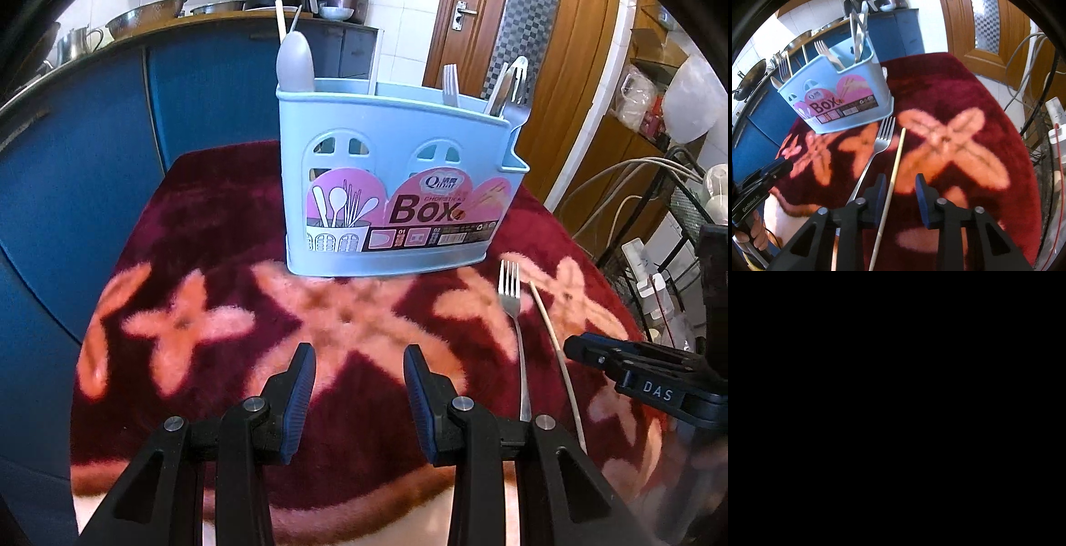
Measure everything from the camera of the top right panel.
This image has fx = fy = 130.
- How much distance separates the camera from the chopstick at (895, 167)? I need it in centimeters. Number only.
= 15
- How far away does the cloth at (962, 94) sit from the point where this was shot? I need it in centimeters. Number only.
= 20
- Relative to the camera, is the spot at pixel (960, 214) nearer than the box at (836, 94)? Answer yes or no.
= yes
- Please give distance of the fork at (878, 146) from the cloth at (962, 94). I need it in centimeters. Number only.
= 18
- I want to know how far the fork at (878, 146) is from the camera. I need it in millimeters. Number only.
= 179
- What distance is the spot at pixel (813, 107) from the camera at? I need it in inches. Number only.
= 7
